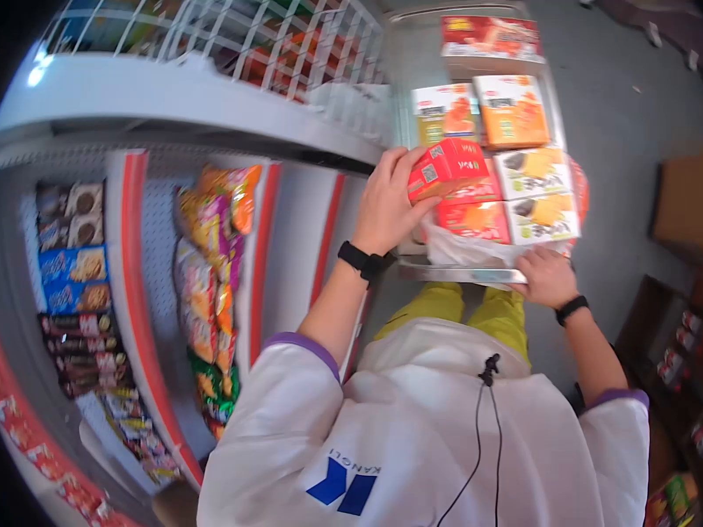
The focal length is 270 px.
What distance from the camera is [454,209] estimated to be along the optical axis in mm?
527

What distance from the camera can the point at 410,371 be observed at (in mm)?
310

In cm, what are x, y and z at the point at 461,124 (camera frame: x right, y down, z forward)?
(20.8, -27.7, 44.8)

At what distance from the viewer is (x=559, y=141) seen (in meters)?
0.412

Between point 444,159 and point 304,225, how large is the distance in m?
0.698

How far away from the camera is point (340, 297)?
0.338 meters

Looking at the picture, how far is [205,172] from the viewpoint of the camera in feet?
1.981

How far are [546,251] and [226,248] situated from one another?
2.067 feet

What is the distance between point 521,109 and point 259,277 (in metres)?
0.692

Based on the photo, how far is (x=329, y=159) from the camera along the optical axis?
1.505m

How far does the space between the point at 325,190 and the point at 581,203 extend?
2.456ft

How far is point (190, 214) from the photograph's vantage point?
508mm

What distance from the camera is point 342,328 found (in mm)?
343

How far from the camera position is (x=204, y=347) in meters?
0.616

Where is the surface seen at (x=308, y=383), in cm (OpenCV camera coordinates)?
(-4.9, 12.9, 26.8)

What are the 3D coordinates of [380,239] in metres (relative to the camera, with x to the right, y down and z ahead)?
(0.036, -0.030, 0.337)

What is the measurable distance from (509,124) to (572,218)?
0.219 m
